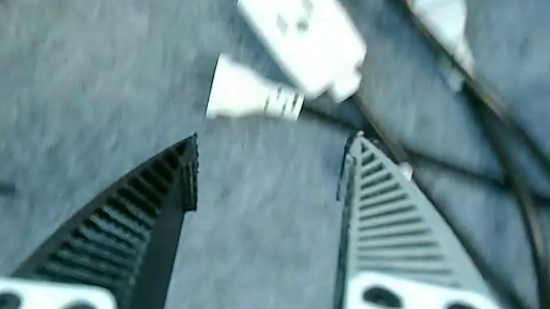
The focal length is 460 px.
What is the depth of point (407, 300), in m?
0.074
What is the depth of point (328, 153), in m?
0.197
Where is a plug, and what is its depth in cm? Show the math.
Location: (252, 98)
Opposite edges: (212, 85), (302, 105)
Size in the image = √((302 - 212)² + (105 - 85)²) = 92 px
Actual size ≈ 3.8 cm
Distance = focal length × actual size / size in the image = 460 × 3.8 / 92 = 19.0 cm
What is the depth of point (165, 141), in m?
0.212
